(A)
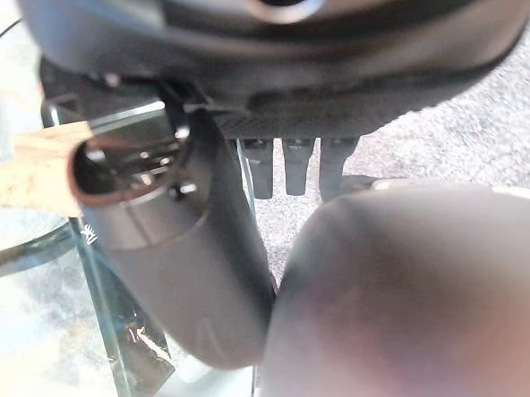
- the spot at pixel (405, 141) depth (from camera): 0.56 m.
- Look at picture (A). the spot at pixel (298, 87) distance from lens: 0.06 m.
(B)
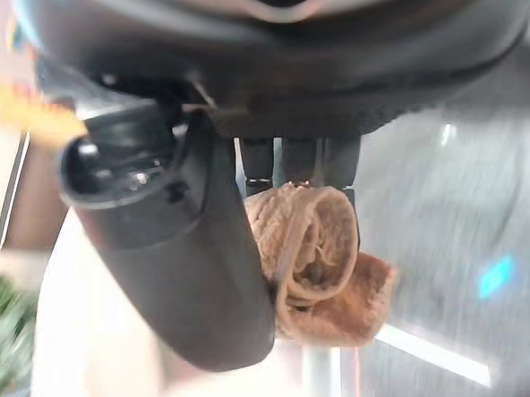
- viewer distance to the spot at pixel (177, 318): 0.08 m.
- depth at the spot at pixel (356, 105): 0.06 m.
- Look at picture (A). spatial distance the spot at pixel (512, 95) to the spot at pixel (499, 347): 0.64 m.
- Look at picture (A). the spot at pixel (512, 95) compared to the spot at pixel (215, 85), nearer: The spot at pixel (215, 85).
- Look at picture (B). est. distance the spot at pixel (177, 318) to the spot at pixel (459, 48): 0.09 m.
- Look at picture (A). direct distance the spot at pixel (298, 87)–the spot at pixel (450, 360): 0.07 m.
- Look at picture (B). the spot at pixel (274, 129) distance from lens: 0.07 m.
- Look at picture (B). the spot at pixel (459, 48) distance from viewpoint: 0.05 m.
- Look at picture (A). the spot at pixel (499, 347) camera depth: 0.06 m.
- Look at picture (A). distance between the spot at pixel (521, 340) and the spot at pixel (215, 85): 0.09 m.
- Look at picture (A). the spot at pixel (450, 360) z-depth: 0.06 m.
